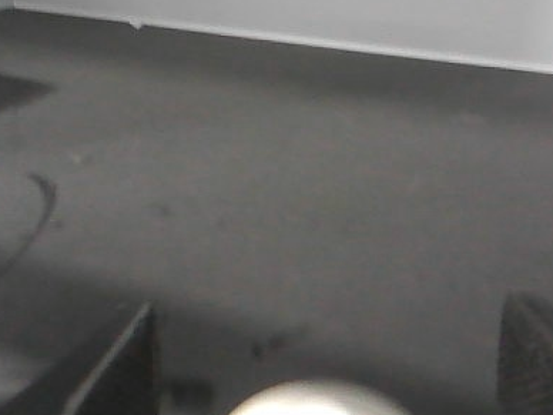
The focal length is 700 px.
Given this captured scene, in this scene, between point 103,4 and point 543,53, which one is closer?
point 543,53

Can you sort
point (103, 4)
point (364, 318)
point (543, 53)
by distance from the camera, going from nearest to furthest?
point (364, 318)
point (543, 53)
point (103, 4)

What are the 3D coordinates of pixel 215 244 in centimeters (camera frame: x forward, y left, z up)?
(51.1, 4.3, -2.6)

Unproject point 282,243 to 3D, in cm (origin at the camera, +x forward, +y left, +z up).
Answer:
(50.7, -0.5, -2.5)

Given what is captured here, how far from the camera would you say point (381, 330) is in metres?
0.419

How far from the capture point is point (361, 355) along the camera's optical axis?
1.318ft

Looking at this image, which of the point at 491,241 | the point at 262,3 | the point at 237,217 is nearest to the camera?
the point at 491,241

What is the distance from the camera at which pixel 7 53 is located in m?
0.930

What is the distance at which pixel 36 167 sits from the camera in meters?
0.636

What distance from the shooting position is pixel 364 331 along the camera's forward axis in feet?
1.375

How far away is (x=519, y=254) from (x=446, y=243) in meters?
0.050

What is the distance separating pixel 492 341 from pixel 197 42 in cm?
65.1

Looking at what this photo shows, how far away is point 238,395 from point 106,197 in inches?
10.02

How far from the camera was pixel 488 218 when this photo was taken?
51.9cm

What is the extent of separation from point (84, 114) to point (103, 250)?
267mm

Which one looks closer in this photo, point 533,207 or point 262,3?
point 533,207

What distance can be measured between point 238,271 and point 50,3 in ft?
2.590

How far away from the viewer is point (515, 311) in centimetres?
11.4

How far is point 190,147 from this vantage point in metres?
0.654

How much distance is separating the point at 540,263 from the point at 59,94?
55.3 centimetres

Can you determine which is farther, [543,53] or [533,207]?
[543,53]

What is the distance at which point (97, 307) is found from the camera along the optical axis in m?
0.456

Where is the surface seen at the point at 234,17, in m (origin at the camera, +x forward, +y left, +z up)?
(0.951, 0.057, 0.258)
